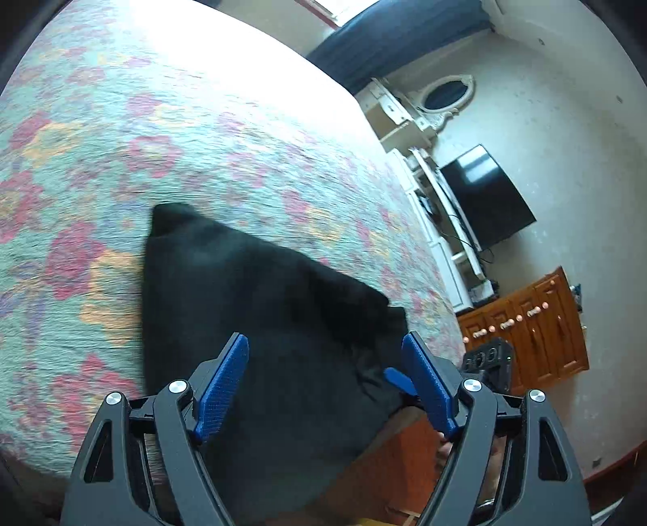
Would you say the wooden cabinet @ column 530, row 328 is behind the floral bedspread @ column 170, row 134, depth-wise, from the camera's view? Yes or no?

yes

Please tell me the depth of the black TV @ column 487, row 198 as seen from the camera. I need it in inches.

58.8

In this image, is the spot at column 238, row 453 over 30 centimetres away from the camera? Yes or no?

no

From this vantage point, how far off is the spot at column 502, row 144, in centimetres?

161.7

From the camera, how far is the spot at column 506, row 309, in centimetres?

118.5

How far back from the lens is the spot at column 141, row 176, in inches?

7.3

